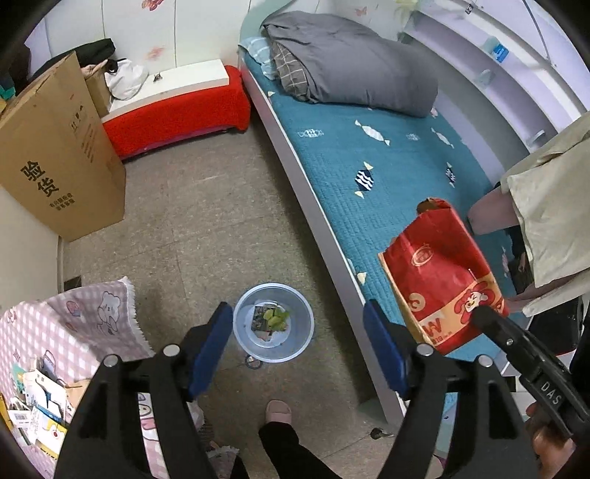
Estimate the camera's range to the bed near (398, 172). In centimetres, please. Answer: 76
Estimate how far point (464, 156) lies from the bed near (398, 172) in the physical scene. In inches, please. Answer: 27
